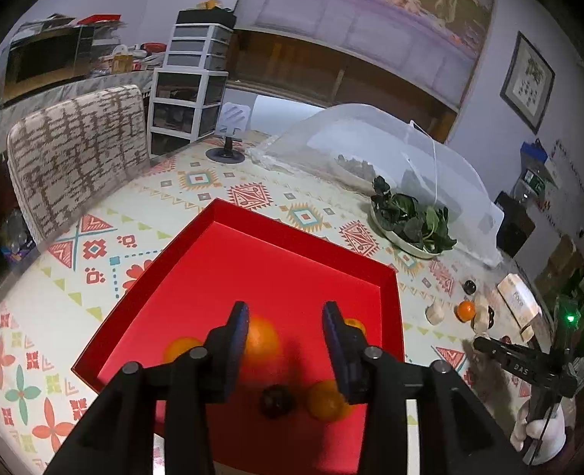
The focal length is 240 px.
Distance of the red tray at [391, 293] from camera < 50 centimetres? Yes.
Taking depth into account, what's the distance between the red tray at [391, 293] and pixel [192, 117]? Measure in cm. Digits only. 136.3
If I drew a straight line from pixel [117, 159] to pixel [327, 385], how long would it be? Measure in cm. Digits only. 62.1
Depth of pixel [327, 385] from the viewer? Measure in cm. Digits only. 14.1
which is nearer, pixel [117, 159] or pixel [192, 117] pixel [117, 159]
depth from camera for pixel [389, 278]
Measure in cm. Digits only. 26.3
Checking: how far is pixel [410, 96] from my camera right now? Measure in cm. Digits only. 116.3
At what distance from the camera does pixel [350, 198] appear? Measure in cm. Digits only. 46.5
